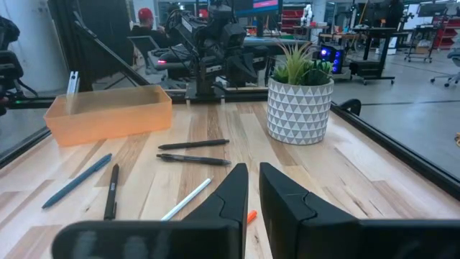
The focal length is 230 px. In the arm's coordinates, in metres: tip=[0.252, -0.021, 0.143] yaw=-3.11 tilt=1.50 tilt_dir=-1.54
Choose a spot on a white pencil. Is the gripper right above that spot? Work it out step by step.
White pencil: pixel (190, 196)
Where the gripper would land: below the image
Gap right in the image ≈ -0.061 m
Gap up in the image ≈ 0.178 m
Image right, in the arm's axes = (cos(yaw), sin(yaw)) = (cos(-3.11), sin(-3.11)) = (-1.000, -0.032)
Image up, in the arm's axes = (-sin(yaw), cos(yaw)) = (0.032, -1.000)
Move = gap right * image right + gap up * image up = -0.061 * (-1.000, -0.032) + 0.178 * (0.032, -1.000) = (0.067, -0.176) m
Target = tip + move = (0.252, -0.021) + (0.067, -0.176) = (0.319, -0.197) m
Length of the move = sqrt(0.067^2 + (-0.176)^2) = 0.188 m
Lined up (within 0.02 m)? 0.188 >= 0.02, so no
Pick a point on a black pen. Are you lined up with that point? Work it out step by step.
Black pen: pixel (168, 157)
Where the gripper would land: below the image
Gap right in the image ≈ -0.119 m
Gap up in the image ≈ 0.284 m
Image right, in the arm's axes = (cos(yaw), sin(yaw)) = (cos(-3.11), sin(-3.11)) = (-1.000, -0.032)
Image up, in the arm's axes = (-sin(yaw), cos(yaw)) = (0.032, -1.000)
Move = gap right * image right + gap up * image up = -0.119 * (-1.000, -0.032) + 0.284 * (0.032, -1.000) = (0.128, -0.280) m
Target = tip + move = (0.252, -0.021) + (0.128, -0.280) = (0.380, -0.301) m
Length of the move = sqrt(0.128^2 + (-0.280)^2) = 0.308 m
Lined up (within 0.02 m)? 0.308 >= 0.02, so no
